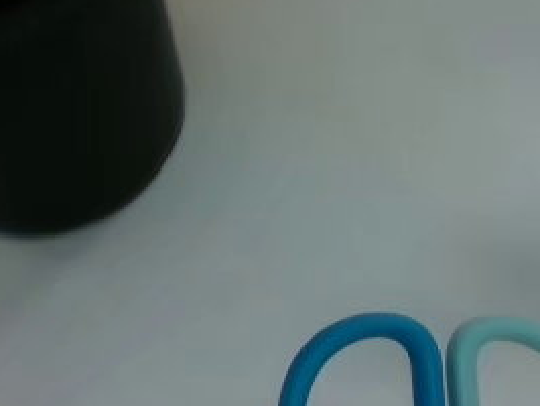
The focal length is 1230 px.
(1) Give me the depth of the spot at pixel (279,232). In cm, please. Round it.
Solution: About 33cm.
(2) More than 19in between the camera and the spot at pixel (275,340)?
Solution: No
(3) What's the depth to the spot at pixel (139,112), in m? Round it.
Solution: I'd say 0.30m.
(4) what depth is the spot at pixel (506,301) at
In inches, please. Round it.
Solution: I'd say 12in.
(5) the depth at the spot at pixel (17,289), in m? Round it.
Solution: Maybe 0.32m.
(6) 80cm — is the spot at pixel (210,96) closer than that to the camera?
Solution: Yes
